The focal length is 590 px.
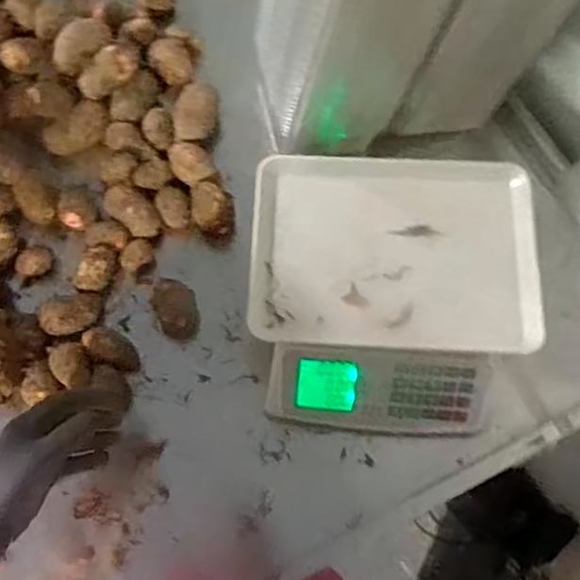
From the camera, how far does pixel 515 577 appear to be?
1259 millimetres

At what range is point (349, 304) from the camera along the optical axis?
60.1 centimetres

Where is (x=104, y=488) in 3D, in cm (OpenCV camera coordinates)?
(-18.8, 20.2, 57.8)

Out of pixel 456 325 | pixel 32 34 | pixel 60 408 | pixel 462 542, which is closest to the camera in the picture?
pixel 60 408

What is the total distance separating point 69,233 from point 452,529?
106.4 centimetres

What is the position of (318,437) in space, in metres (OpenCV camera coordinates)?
(0.029, 0.157, 0.626)

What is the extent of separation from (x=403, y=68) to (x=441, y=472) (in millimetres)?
417

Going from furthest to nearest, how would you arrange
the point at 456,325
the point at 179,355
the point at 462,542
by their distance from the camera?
the point at 462,542 > the point at 179,355 > the point at 456,325

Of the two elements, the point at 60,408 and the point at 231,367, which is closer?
the point at 60,408

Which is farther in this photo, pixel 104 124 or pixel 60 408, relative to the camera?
pixel 104 124

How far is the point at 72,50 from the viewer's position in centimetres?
68.9

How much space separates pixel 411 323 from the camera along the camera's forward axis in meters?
0.59

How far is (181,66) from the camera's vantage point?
0.76 meters

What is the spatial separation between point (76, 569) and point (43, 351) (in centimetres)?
22.6

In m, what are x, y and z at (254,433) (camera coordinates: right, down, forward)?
(-0.039, 0.153, 0.622)

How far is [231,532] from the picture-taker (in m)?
0.59

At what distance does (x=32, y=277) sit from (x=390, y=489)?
0.46 metres

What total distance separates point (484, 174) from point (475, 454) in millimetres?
291

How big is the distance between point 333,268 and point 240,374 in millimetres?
155

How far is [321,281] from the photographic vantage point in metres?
0.60

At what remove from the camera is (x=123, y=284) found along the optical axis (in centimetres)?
67.1

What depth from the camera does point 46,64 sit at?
0.73 meters
